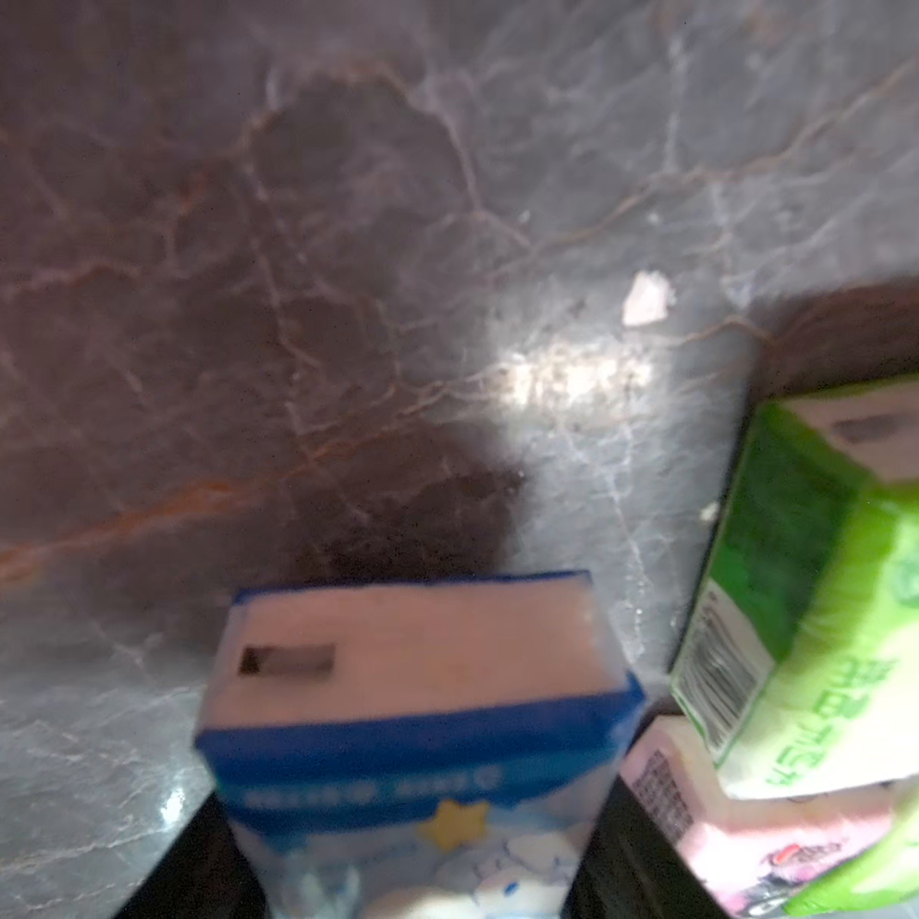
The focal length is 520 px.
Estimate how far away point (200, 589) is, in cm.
8.7
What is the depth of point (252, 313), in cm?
6.4
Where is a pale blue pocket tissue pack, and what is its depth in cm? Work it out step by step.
Position in the image: (416, 719)
Edges: (209, 766), (628, 740)
Size in the image = sqrt((628 - 209)^2 + (766 - 740)^2) = 420 px
Real size: about 4.9 cm
Distance = focal length * real size / size in the image = 520 * 4.9 / 420 = 6.1 cm
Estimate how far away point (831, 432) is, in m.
0.071
